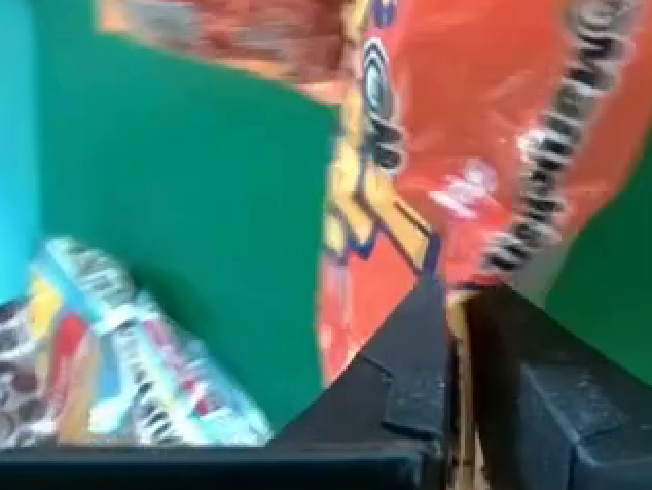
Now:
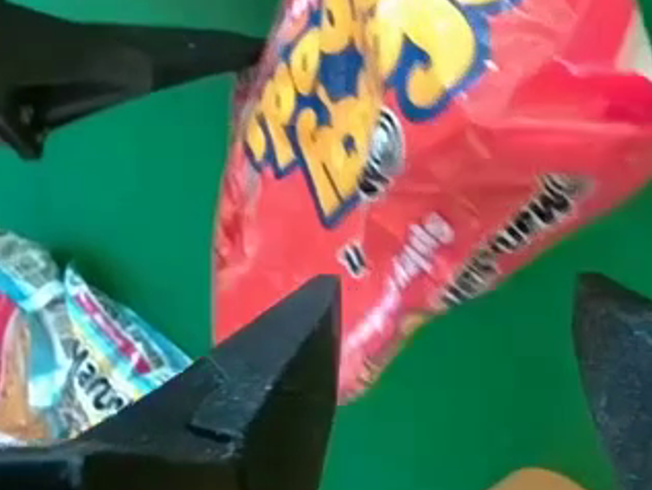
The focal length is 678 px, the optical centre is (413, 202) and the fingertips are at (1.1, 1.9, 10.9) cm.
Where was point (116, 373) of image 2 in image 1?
[177, 409]
